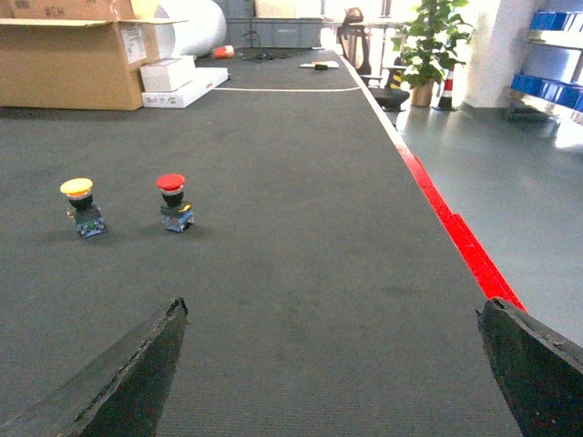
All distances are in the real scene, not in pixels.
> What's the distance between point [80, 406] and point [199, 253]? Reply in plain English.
The Euclidean distance from point [80, 406] to point [199, 253] measures 0.442 meters.
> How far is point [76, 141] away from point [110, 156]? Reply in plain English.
The vector from point [76, 141] to point [110, 156] has a length of 0.155 meters.
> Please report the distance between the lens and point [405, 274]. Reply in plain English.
Seen from the camera, point [405, 274] lies at a depth of 0.464 meters.
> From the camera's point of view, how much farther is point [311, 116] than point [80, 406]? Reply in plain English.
Point [311, 116] sits deeper in the scene than point [80, 406], by 1.051 meters.
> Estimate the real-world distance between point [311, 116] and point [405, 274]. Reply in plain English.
Point [311, 116] and point [405, 274] are 0.768 meters apart.
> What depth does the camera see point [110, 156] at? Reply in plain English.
The estimated depth of point [110, 156] from the camera is 0.819 meters.
